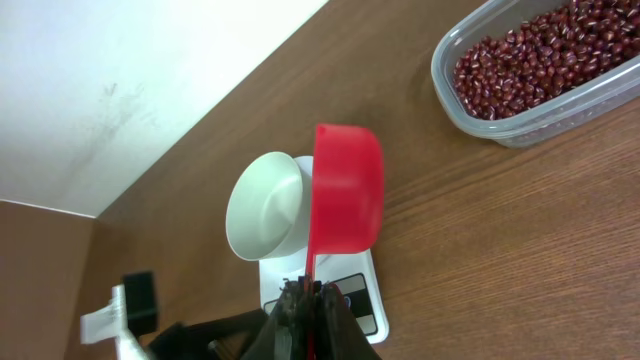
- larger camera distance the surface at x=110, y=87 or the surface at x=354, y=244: the surface at x=110, y=87
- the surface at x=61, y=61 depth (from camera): 22.7 in
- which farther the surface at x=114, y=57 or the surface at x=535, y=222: the surface at x=114, y=57
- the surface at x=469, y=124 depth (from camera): 9.4 in
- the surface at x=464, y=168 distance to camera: 12.0 in
